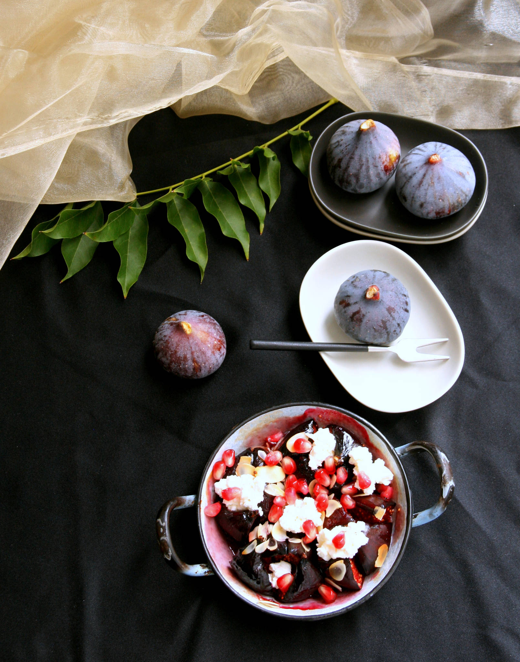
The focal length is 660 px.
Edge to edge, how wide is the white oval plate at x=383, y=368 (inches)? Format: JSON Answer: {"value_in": 3.5}
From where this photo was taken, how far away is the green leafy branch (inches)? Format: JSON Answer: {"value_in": 17.6}
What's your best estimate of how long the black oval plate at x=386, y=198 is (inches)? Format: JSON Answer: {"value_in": 4.8}
